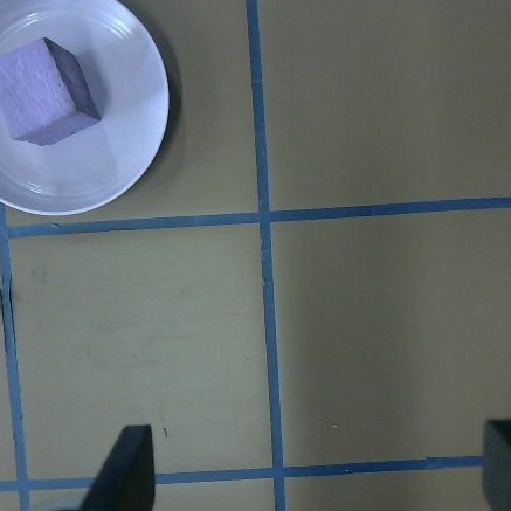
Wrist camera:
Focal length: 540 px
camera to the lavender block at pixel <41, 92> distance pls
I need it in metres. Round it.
0.43 metres
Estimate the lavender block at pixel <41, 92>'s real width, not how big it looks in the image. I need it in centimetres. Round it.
8 centimetres
